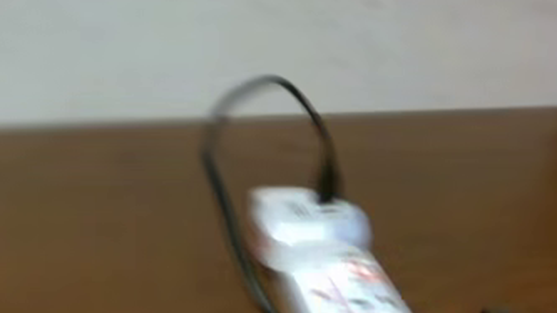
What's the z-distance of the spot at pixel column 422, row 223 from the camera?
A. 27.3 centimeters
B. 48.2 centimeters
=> B
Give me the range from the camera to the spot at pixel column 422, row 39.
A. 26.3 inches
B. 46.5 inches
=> A
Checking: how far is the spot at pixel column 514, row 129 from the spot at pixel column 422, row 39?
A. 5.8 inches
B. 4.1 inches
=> A
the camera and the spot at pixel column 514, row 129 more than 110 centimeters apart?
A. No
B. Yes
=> A
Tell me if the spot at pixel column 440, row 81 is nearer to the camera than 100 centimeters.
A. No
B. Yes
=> B
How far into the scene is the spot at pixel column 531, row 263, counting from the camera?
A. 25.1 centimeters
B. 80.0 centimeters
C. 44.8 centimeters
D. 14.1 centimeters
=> C
